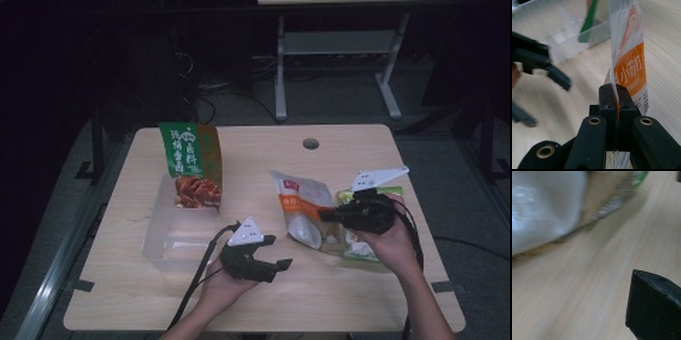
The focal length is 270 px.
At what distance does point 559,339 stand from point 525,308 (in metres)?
0.03

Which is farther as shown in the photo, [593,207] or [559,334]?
[593,207]

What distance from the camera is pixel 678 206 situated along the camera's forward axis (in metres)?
0.34

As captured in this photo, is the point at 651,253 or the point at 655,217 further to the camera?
the point at 655,217

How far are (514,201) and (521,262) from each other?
5.4cm

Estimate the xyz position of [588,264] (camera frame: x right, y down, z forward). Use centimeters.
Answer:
(-0.7, 0.8, 22.2)

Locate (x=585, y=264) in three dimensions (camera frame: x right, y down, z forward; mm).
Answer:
(-9, 8, 221)

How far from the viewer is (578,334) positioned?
0.17 meters

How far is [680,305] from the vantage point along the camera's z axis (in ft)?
0.28

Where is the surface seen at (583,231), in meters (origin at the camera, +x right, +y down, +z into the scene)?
(-0.012, -0.022, 0.250)

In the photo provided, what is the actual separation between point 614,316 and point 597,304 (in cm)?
1.4

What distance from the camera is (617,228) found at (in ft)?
0.88

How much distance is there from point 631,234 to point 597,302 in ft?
0.31

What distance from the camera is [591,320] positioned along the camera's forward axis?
185mm

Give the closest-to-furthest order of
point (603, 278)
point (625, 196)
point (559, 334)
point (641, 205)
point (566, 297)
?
point (559, 334)
point (566, 297)
point (603, 278)
point (625, 196)
point (641, 205)

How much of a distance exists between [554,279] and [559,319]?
1.32 inches

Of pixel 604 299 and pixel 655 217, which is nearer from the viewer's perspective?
pixel 604 299

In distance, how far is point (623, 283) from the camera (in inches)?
8.70

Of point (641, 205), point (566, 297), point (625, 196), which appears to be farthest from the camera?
point (641, 205)

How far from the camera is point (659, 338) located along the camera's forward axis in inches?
3.64

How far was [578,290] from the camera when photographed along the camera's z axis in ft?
0.66

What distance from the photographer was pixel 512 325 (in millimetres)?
160

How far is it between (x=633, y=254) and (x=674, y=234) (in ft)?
0.21
